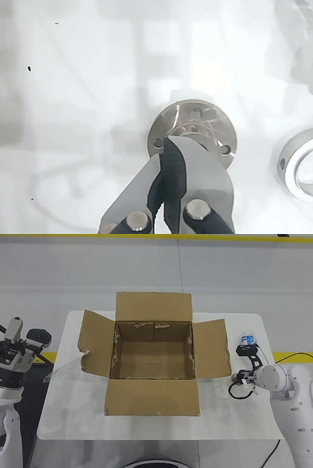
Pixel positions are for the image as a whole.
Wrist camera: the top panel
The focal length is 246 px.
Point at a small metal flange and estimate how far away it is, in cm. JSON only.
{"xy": [207, 126], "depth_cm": 15.4}
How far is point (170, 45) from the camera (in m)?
0.140
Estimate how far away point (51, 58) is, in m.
0.147
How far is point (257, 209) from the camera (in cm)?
18.2
